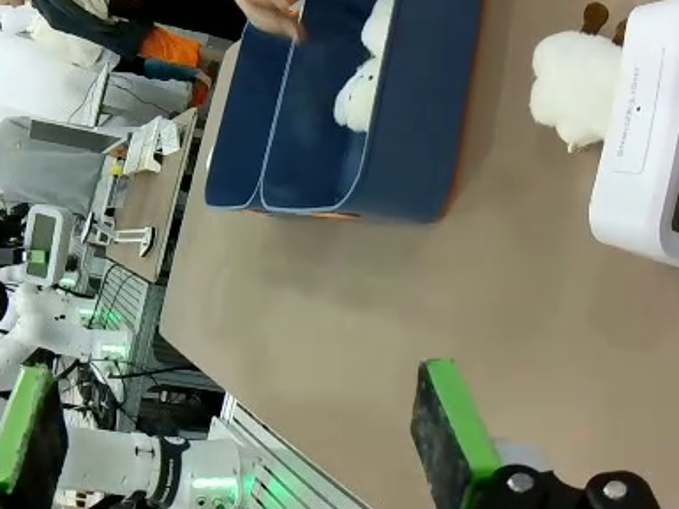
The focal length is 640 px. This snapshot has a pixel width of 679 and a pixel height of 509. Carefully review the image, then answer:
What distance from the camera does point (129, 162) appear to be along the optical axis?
8.502 feet

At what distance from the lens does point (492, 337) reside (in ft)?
1.510

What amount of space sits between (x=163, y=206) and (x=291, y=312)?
1523 millimetres

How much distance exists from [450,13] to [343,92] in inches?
6.10

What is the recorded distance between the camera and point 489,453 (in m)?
0.108

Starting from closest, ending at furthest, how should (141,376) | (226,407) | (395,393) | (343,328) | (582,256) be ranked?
(582,256)
(395,393)
(343,328)
(226,407)
(141,376)

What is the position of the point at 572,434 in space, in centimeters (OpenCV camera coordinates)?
(14.8, 11.5, 37.8)

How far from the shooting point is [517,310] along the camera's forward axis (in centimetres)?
44.4

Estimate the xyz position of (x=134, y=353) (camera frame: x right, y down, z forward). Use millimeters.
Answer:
(-694, 346, 2105)

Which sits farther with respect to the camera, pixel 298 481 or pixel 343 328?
pixel 298 481

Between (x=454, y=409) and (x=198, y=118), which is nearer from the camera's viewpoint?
(x=454, y=409)

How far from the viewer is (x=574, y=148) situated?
40.3cm

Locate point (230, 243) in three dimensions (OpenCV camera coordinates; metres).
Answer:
(-0.167, -0.015, 0.972)

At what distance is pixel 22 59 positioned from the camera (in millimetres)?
4387

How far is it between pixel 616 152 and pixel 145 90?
16.868 ft

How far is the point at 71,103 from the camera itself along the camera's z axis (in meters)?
4.703

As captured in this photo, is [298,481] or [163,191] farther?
[163,191]

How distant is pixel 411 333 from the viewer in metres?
0.544

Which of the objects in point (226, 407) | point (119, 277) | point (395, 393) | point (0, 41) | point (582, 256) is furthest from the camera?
point (0, 41)

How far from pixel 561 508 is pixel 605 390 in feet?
0.974

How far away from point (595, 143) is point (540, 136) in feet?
0.180

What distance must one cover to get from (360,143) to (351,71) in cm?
8.5

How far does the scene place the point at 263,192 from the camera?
0.641m
